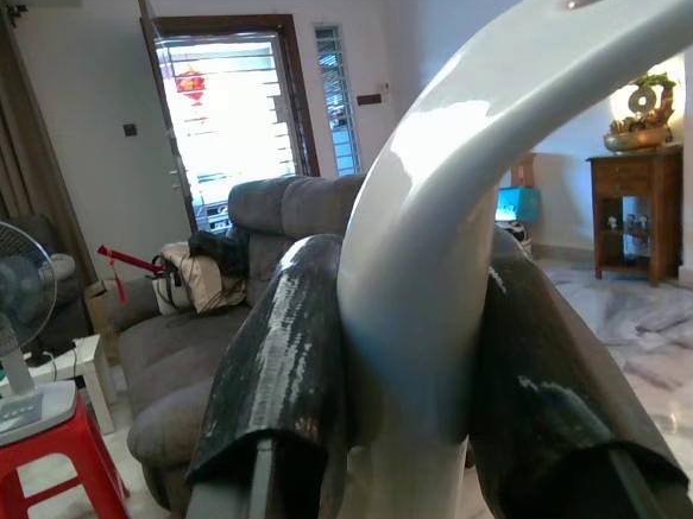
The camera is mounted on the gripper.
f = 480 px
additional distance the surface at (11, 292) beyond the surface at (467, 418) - 106 centimetres.
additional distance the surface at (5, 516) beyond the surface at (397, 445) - 110 centimetres.
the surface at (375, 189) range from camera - 7 centimetres.
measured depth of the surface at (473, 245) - 6 centimetres.
